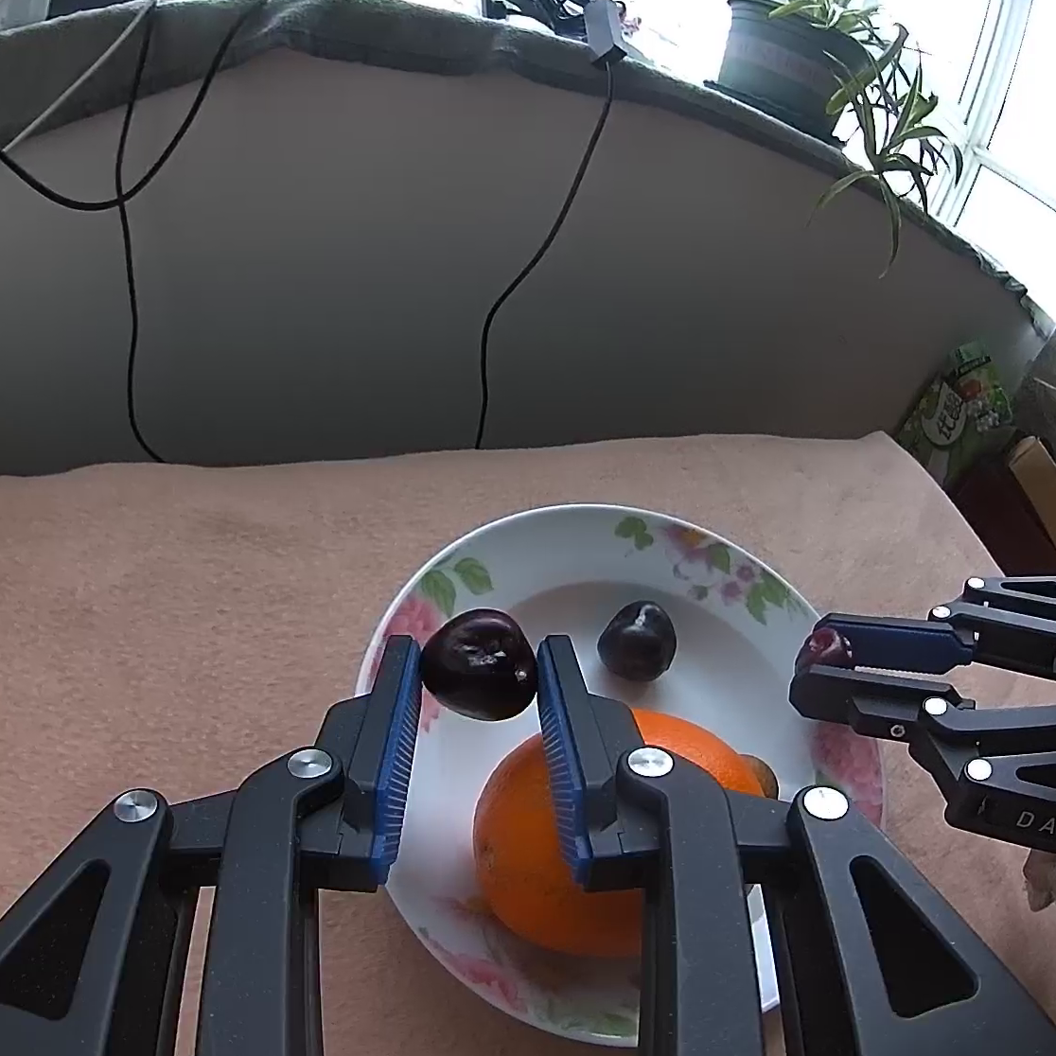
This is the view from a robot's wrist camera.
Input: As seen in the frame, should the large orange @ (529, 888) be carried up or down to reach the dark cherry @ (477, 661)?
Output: up
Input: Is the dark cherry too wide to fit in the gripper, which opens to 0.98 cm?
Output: yes
